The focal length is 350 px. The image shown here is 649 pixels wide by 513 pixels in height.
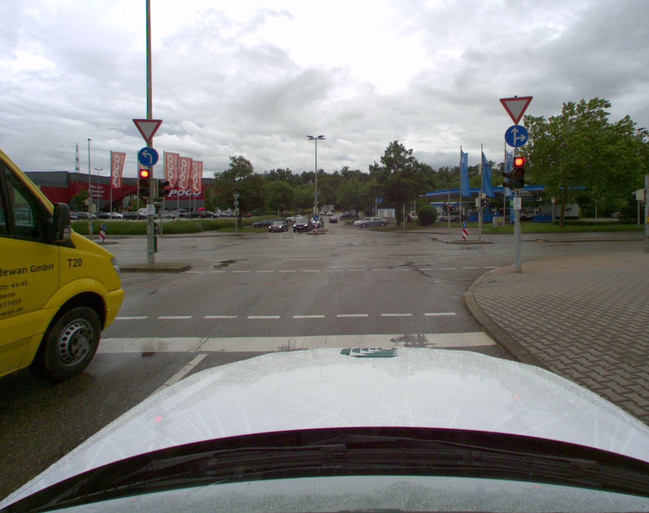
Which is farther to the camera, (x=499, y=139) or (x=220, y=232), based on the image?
(x=220, y=232)

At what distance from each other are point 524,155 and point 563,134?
3.97 m

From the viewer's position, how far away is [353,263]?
487 inches

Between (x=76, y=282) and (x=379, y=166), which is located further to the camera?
(x=379, y=166)

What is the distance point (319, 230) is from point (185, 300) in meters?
36.7

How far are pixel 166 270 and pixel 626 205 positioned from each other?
49.3 metres

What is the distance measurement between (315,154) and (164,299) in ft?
104

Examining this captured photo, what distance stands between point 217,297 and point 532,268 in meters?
8.02

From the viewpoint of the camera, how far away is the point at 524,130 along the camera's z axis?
8.21 meters

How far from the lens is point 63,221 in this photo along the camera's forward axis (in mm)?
3544

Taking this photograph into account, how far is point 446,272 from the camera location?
31.3ft

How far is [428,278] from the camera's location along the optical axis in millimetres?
8698

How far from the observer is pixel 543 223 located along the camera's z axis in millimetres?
39006

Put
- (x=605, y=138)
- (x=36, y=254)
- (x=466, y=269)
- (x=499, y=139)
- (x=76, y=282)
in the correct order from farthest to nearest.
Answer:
(x=605, y=138)
(x=466, y=269)
(x=499, y=139)
(x=76, y=282)
(x=36, y=254)

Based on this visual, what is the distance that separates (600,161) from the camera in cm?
2643

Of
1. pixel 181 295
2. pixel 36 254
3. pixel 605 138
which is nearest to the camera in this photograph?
pixel 36 254

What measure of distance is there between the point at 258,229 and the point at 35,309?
45.4 meters

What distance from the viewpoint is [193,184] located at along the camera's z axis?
46879 mm

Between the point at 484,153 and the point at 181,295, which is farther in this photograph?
the point at 484,153

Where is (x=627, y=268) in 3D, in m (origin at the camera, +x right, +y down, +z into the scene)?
(7.70, 0.34, 8.07)

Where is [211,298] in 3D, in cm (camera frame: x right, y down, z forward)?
(-216, 77, 726)

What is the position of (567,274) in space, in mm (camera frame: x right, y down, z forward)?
(5811, 449, 7769)

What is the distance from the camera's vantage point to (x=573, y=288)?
626cm
